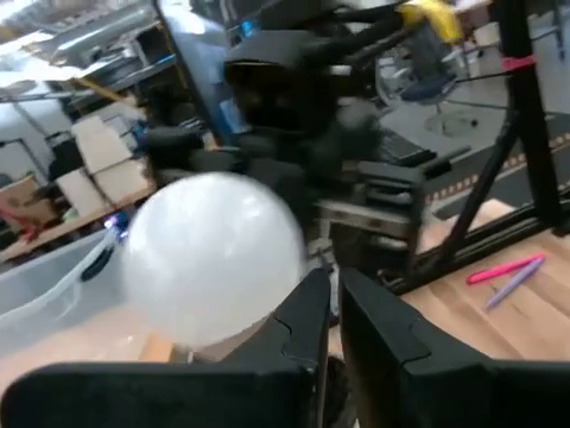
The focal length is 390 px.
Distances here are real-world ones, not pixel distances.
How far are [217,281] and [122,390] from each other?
0.09 metres

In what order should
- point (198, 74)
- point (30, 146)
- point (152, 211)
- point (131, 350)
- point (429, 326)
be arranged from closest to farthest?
point (429, 326), point (152, 211), point (131, 350), point (198, 74), point (30, 146)

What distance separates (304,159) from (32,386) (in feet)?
0.67

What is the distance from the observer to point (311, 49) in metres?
0.21

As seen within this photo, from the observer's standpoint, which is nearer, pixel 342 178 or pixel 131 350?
pixel 342 178

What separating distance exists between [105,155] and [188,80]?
1679mm

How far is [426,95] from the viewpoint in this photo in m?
4.10

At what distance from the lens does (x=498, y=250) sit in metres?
0.71

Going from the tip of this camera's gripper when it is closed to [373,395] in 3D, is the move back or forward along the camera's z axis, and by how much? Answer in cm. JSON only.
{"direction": "back", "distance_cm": 3.5}

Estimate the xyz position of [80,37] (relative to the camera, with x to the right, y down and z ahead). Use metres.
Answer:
(-2.738, -2.363, 5.264)

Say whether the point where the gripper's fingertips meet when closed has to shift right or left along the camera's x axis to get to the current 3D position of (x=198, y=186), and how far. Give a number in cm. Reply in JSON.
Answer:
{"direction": "left", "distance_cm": 4.7}

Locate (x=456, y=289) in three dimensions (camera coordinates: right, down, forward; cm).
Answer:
(30.8, 13.5, 67.2)

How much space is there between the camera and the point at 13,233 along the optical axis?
8.365 feet

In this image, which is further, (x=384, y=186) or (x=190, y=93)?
(x=190, y=93)

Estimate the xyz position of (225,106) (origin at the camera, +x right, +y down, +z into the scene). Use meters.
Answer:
(-0.166, -0.300, 1.085)

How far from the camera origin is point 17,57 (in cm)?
503.4

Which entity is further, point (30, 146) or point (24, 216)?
point (30, 146)

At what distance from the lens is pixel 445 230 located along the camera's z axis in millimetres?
831

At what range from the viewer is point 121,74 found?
17.383ft

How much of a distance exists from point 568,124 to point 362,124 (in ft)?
11.56

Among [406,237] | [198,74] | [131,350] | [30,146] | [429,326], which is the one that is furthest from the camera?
[30,146]

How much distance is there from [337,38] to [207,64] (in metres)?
0.94

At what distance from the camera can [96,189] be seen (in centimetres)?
233.0

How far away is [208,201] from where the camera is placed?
140mm

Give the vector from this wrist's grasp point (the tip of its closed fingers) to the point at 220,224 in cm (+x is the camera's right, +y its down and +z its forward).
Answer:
(-3.8, -1.7, 2.8)

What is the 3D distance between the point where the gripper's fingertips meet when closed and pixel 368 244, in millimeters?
117

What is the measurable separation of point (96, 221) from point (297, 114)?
2474mm
